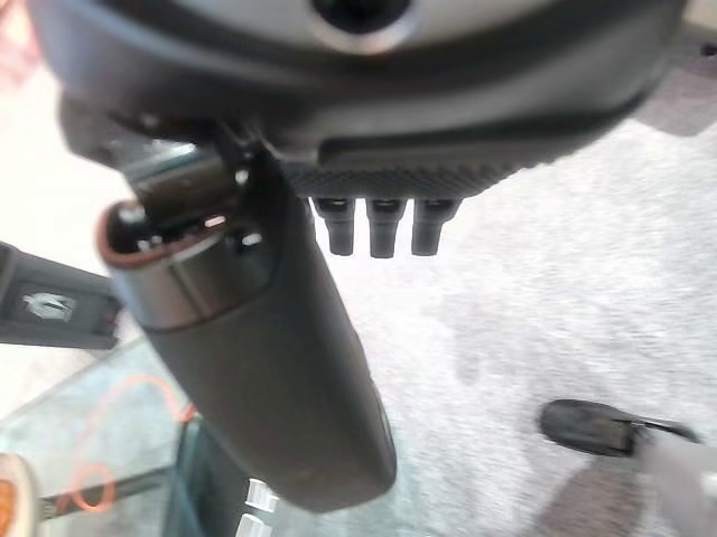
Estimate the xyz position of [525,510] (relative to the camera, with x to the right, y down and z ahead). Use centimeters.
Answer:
(25.8, 35.7, 52.3)

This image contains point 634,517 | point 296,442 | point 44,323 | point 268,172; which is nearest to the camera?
point 268,172

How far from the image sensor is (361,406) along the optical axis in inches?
3.39

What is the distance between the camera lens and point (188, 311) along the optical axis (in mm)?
54

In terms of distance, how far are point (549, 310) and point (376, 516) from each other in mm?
463

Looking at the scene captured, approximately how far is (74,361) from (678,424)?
1.427m

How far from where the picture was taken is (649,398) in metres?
0.488

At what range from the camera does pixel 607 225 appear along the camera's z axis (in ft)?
1.832

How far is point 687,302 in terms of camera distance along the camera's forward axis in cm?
49.3

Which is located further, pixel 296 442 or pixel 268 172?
pixel 296 442

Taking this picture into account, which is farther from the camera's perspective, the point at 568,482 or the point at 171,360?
the point at 568,482

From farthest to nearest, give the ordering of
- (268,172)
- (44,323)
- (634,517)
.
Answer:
(44,323)
(634,517)
(268,172)

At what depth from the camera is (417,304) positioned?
26.19 inches

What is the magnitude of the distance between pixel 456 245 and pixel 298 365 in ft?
2.076

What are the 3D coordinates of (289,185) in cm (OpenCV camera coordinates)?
(-1.3, -1.8, 6.5)

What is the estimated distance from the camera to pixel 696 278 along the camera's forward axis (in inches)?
19.46

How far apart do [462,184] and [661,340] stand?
0.607 meters

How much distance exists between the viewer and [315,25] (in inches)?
1.62

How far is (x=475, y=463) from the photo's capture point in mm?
561

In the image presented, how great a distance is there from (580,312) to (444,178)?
587 mm

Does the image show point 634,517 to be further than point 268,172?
Yes

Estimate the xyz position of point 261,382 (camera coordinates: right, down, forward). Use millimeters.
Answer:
(-19, 20, 67)

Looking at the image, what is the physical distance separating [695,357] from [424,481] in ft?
1.468
